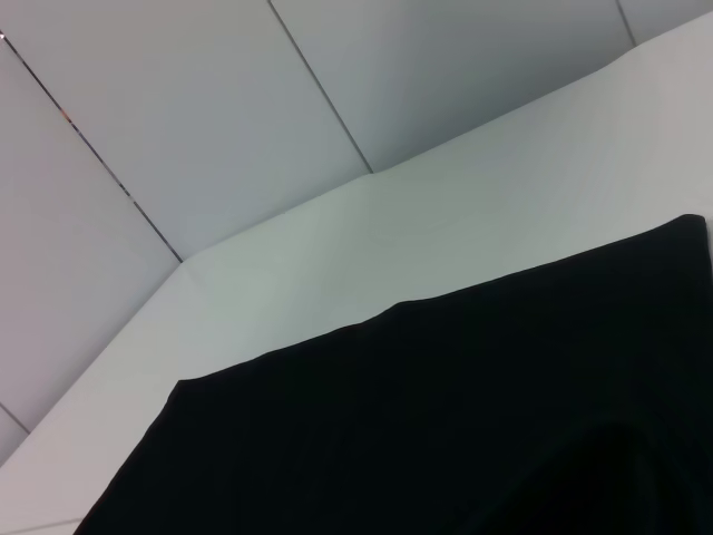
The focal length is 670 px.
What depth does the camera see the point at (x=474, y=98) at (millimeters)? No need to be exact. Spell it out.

Nine hundred thirty-five millimetres

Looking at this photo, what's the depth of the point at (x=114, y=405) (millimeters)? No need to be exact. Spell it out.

Seven hundred ninety-seven millimetres

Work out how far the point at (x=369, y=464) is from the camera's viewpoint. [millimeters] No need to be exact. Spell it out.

Four hundred forty-two millimetres

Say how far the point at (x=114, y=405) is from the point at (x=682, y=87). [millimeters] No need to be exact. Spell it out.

Seven hundred two millimetres

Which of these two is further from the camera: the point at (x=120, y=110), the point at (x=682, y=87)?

The point at (x=120, y=110)

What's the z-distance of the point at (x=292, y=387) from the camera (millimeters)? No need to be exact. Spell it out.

Five hundred eighty-five millimetres

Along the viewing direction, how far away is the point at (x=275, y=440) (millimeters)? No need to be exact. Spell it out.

Five hundred twenty-nine millimetres

